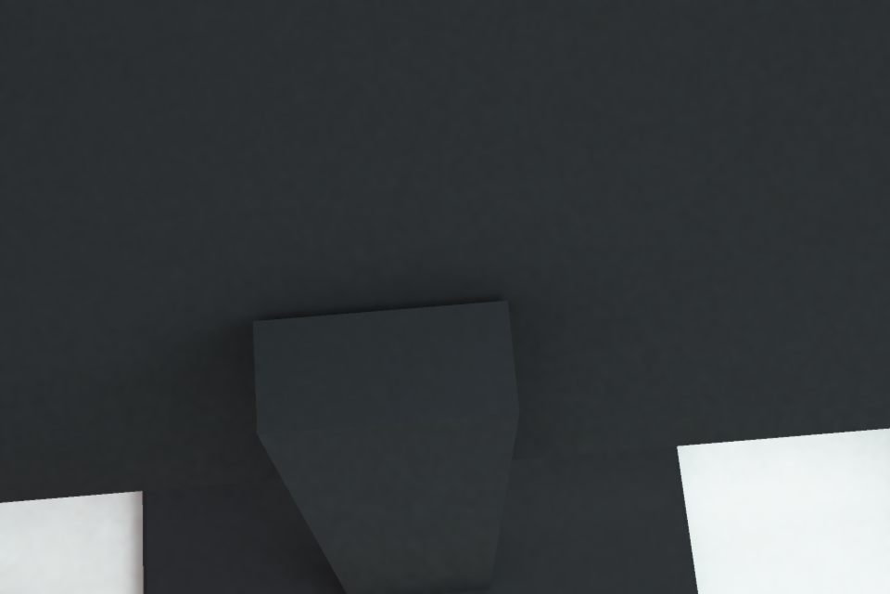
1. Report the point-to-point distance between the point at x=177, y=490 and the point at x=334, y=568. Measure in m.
Roughly 0.121 m.
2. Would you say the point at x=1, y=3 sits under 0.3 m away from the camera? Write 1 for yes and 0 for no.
1
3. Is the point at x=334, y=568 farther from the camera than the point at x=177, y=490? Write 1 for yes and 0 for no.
0
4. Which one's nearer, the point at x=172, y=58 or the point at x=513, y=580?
Pretty sure it's the point at x=172, y=58.
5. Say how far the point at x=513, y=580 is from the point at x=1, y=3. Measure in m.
Best guess: 0.404 m.
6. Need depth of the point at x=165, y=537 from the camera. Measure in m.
The depth is 0.546 m.
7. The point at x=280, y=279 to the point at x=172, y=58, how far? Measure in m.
Looks like 0.089 m.
